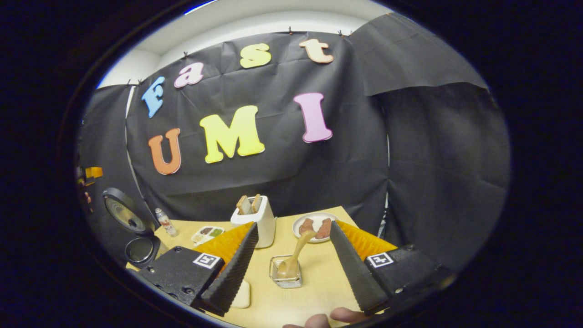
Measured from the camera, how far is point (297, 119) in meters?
0.765

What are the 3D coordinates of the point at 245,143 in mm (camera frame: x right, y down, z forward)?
(-260, -152, 771)

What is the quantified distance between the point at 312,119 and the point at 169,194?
1.078 metres

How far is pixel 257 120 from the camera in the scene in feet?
2.508

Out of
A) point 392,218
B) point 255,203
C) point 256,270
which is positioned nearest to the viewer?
point 256,270

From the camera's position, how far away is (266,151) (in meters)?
0.786

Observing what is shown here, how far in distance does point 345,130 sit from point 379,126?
9.47 inches

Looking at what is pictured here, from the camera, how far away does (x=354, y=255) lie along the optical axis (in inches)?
2.93

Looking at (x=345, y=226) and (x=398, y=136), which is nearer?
(x=345, y=226)

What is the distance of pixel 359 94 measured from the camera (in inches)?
29.43

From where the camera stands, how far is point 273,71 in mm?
722

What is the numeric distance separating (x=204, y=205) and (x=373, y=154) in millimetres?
1111

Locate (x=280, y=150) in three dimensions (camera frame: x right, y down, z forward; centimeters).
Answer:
(-6.2, -10.4, 78.2)

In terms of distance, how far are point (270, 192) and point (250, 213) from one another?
267mm

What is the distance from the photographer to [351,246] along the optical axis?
0.288 ft

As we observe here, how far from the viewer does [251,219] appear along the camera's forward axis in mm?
453

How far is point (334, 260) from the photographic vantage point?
1.201 feet

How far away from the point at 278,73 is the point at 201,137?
64.2 centimetres

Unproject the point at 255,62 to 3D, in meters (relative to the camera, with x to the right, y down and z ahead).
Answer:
(-0.237, -0.773, 0.694)

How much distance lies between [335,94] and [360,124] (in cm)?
25.1

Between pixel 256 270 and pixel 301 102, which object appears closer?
pixel 256 270

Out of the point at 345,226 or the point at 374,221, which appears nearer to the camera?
the point at 345,226

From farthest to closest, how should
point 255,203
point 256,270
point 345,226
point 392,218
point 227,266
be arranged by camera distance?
1. point 392,218
2. point 255,203
3. point 256,270
4. point 345,226
5. point 227,266
